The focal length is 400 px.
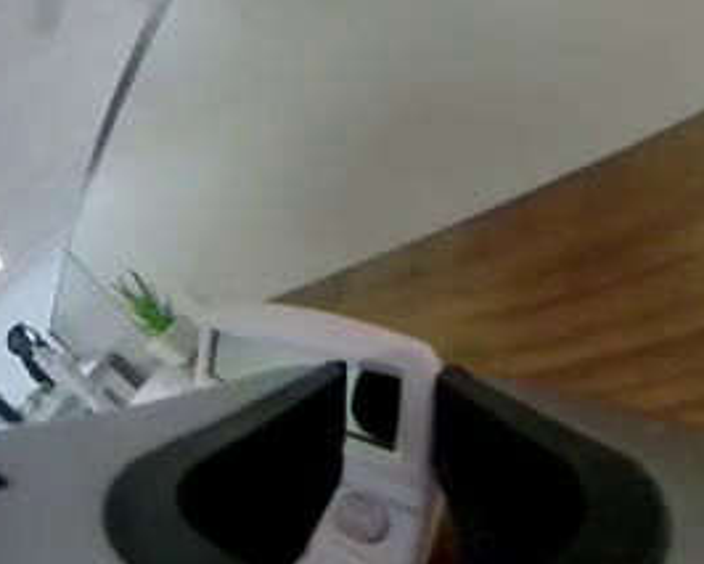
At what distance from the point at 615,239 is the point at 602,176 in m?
0.050

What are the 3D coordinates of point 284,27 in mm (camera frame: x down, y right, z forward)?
(-150, -44, 207)

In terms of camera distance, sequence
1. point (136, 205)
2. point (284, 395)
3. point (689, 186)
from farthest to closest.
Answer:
1. point (136, 205)
2. point (689, 186)
3. point (284, 395)

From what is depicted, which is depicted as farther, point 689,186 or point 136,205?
point 136,205

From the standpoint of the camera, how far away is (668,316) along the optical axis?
0.359 feet

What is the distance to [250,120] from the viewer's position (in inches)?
10.79

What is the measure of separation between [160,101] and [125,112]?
6.7 cm

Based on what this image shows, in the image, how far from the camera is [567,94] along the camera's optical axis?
0.542ft

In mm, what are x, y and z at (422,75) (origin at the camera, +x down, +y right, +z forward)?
(-110, 37, 193)

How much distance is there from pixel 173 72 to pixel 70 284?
36.14 inches

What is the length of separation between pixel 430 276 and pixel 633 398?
0.475ft

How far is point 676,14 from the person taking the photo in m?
0.115

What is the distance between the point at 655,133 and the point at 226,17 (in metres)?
0.268

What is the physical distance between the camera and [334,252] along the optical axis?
337mm

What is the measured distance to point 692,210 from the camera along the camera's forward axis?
12.1 cm

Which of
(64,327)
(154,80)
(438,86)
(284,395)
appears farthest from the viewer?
(64,327)

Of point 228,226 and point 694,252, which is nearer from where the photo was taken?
point 694,252

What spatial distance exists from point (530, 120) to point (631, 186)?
2.47 inches

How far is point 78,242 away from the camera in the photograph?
691mm

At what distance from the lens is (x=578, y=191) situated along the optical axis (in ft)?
0.600

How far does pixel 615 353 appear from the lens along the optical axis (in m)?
0.118

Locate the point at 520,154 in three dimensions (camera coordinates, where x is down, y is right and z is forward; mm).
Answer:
(-67, 94, 202)

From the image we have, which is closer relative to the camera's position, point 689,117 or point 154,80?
point 689,117
